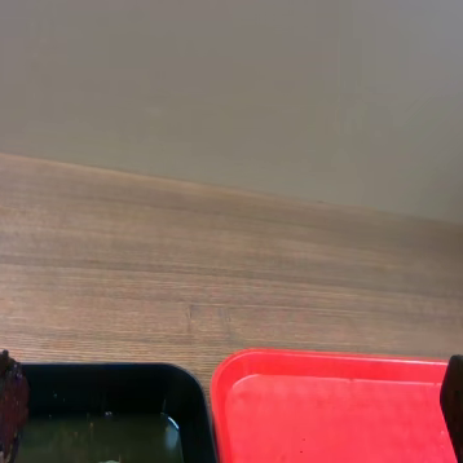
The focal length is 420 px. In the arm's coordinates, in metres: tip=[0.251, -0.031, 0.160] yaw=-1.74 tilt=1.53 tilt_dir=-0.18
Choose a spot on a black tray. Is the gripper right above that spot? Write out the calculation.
Black tray: pixel (122, 389)
Spot straight below the gripper: below the image
Error right in the image ≈ -0.033 m
Error up in the image ≈ 0.115 m
Image right, in the arm's axes = (cos(yaw), sin(yaw)) = (cos(-1.74), sin(-1.74)) = (-0.168, -0.986)
Image up, in the arm's axes = (-sin(yaw), cos(yaw)) = (0.986, -0.168)
Move = error right · image right + error up · image up = -0.033 · (-0.168, -0.986) + 0.115 · (0.986, -0.168) = (0.119, 0.013) m
Target = tip + move = (0.251, -0.031) + (0.119, 0.013) = (0.370, -0.018) m
Length of the move = √(0.119² + 0.013²) = 0.120 m
Lined up (within 0.02 m)? 0.120 ≥ 0.02, so no
